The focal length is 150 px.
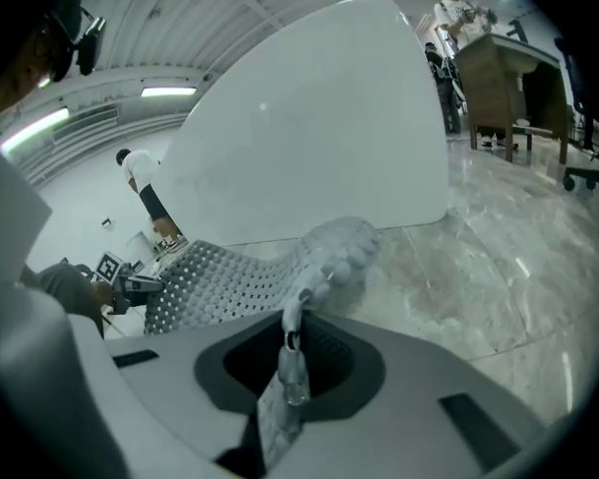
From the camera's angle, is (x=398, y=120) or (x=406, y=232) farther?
(x=406, y=232)

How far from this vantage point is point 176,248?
1.515 metres

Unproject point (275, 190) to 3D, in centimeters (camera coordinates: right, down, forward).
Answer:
(-7.4, -15.5, 45.0)

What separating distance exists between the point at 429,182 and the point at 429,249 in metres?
0.158

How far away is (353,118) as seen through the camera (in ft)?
0.857

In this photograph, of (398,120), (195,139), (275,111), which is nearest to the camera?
(398,120)

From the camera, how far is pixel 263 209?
0.516 metres

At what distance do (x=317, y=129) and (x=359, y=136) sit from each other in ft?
0.328

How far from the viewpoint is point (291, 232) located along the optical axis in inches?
20.99

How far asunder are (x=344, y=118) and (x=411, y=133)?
0.150 meters

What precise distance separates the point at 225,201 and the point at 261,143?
30.3cm

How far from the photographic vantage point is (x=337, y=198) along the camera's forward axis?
39.3 cm

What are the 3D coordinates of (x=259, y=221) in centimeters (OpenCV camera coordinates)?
(-15.7, -6.9, 56.2)

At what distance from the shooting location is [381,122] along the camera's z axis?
245 millimetres

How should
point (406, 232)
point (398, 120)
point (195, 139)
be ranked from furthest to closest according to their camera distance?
1. point (195, 139)
2. point (406, 232)
3. point (398, 120)

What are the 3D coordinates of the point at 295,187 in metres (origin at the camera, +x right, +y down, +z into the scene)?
(-0.011, -0.153, 0.420)

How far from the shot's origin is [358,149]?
29.9cm

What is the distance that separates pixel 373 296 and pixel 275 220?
1.282 feet

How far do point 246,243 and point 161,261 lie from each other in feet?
4.135

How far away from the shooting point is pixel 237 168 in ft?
1.475

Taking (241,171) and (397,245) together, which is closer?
(397,245)

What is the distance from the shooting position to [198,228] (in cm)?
79.9

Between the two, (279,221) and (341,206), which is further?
(279,221)
